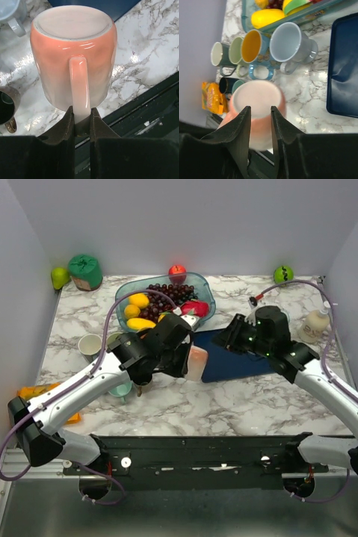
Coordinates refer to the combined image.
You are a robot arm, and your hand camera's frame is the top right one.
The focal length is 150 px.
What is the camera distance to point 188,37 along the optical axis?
647 millimetres

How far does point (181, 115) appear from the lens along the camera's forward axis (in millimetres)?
688

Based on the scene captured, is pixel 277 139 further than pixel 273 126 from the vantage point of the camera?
No

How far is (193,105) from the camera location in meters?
0.719

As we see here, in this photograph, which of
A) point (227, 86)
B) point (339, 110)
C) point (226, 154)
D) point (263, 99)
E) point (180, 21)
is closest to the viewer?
point (226, 154)

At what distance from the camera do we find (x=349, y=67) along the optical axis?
31.3 centimetres

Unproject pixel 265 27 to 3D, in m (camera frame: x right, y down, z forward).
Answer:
(-0.009, -0.163, 0.381)

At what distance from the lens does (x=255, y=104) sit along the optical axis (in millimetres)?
202

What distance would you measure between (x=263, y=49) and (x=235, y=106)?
0.633 ft

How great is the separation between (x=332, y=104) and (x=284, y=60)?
147mm

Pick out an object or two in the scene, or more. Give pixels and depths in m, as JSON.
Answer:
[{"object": "orange snack bag", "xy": [212, 97], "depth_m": 0.620}, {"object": "blurred mug", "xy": [256, 100], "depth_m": 0.206}]

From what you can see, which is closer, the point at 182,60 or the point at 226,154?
the point at 226,154

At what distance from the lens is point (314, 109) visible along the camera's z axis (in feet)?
1.206

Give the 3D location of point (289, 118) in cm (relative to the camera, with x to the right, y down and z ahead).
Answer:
(6.0, 8.3, 41.7)

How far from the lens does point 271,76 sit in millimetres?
435

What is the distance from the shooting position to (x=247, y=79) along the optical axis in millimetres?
561

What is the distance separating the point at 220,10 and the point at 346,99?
2.331ft

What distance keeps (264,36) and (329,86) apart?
19.2 centimetres
